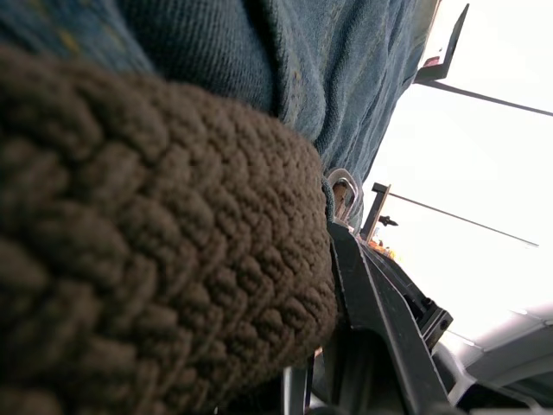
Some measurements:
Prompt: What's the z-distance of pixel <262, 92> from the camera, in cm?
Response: Looks like 7.0 cm.

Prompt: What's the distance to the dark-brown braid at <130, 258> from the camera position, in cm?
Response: The camera is 4.4 cm from the dark-brown braid at <130, 258>.

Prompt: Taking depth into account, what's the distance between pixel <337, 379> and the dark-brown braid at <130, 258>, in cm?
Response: Roughly 4.5 cm.

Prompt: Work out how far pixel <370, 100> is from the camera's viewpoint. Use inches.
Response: I'd say 6.0 in.

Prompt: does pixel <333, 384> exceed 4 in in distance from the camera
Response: no

